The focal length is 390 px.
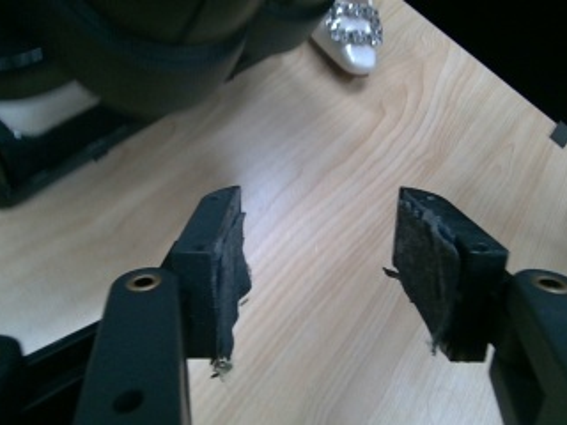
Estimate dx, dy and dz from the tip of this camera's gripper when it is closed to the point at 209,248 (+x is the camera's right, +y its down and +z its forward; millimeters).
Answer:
(-24, 5, -35)

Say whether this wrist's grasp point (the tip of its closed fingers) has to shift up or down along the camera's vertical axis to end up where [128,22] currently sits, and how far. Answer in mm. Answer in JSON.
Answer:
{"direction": "up", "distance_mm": 66}

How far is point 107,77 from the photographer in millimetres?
142

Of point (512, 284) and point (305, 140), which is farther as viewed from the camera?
point (305, 140)

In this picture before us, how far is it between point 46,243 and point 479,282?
22.5cm

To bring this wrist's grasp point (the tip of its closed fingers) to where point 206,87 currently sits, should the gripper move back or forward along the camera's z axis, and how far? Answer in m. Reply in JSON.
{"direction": "forward", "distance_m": 0.048}

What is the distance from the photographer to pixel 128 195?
0.814 ft

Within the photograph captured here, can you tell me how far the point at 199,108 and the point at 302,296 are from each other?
16.5 cm

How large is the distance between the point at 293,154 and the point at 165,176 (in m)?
0.102

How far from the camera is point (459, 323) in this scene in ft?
0.260

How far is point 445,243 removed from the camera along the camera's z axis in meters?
0.082

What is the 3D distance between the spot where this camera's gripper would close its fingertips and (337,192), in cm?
19.9

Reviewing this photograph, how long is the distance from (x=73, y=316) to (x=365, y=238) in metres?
0.200

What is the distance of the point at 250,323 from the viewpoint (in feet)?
0.770

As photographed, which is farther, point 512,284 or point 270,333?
point 270,333

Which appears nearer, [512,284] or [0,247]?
[512,284]

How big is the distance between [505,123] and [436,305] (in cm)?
43.3

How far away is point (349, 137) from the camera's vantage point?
0.342m

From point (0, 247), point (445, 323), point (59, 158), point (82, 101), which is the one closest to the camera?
point (445, 323)

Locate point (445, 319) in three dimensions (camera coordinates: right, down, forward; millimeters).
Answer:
(34, 23, 82)

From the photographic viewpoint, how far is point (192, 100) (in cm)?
16.2

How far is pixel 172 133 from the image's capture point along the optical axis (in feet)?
0.926

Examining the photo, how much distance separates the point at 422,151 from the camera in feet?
1.197

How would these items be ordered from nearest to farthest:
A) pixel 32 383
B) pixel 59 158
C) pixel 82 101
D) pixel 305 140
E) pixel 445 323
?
pixel 32 383
pixel 445 323
pixel 59 158
pixel 82 101
pixel 305 140

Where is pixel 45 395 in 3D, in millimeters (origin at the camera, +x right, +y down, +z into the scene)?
(-38, 29, 60)

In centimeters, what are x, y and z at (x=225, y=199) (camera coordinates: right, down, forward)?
(-1.5, -0.3, 10.1)

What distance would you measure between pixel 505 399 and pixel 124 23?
0.147 meters
